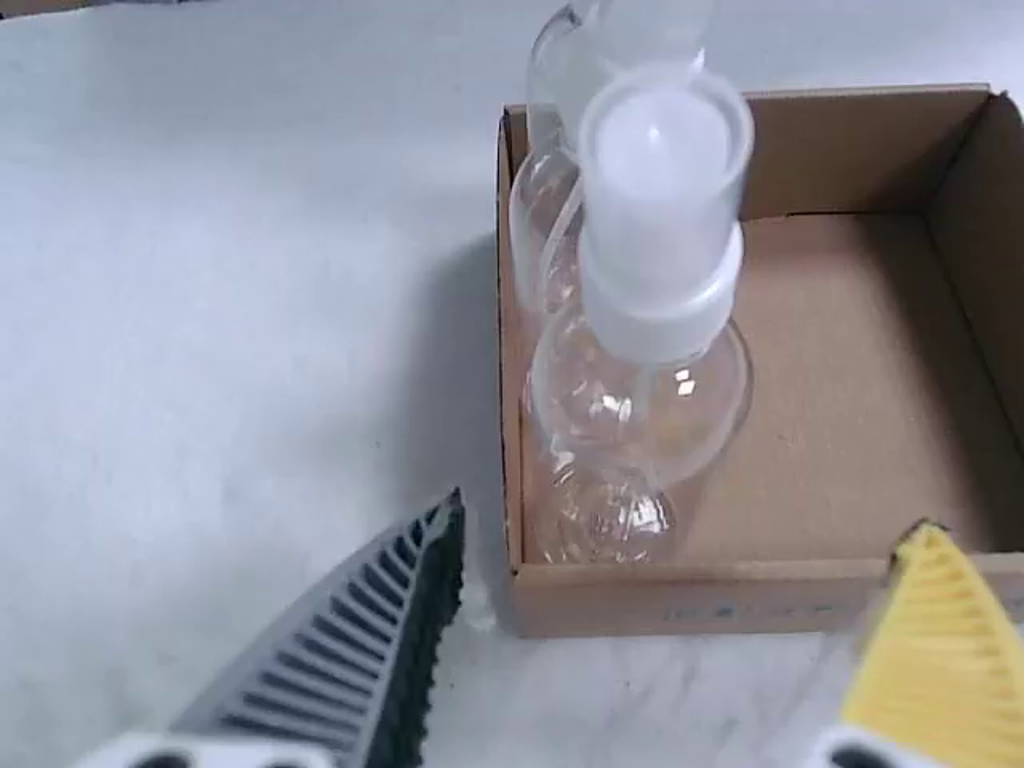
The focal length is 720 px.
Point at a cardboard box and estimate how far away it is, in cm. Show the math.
Pixel: (880, 303)
Edges: (758, 95), (769, 631)
Apparent size = √((769 - 758)² + (631 - 95)²) = 536 px
Actual size ≈ 15.8 cm
Distance from the camera = focal length × actual size / apparent size = 720 × 15.8 / 536 = 21.2 cm
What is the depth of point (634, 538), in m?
0.192
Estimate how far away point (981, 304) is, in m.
0.225
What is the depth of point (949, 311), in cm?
23.3
